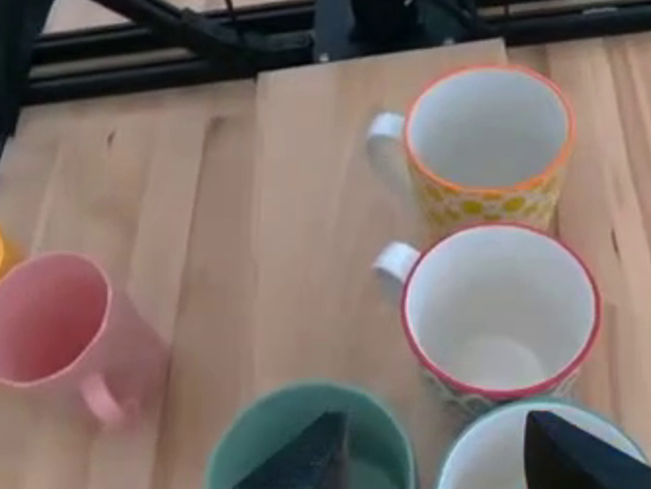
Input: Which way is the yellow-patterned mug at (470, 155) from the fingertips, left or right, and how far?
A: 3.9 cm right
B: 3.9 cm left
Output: A: 3.9 cm right
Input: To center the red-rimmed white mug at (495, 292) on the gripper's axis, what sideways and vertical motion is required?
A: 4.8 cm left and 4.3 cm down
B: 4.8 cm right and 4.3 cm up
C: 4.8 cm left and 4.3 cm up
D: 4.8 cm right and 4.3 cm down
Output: D: 4.8 cm right and 4.3 cm down
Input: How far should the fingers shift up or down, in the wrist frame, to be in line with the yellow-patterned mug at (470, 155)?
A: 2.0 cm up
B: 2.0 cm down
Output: A: 2.0 cm up
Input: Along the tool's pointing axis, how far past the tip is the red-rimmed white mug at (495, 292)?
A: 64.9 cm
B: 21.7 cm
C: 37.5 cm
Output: B: 21.7 cm
